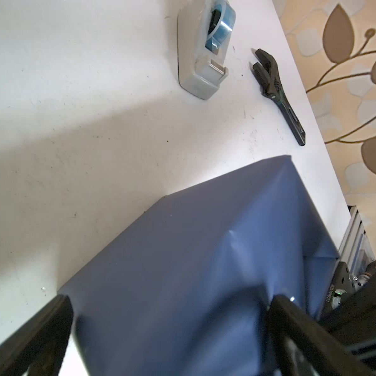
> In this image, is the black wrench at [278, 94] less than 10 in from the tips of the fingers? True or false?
false
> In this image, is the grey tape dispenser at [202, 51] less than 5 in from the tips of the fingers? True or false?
false
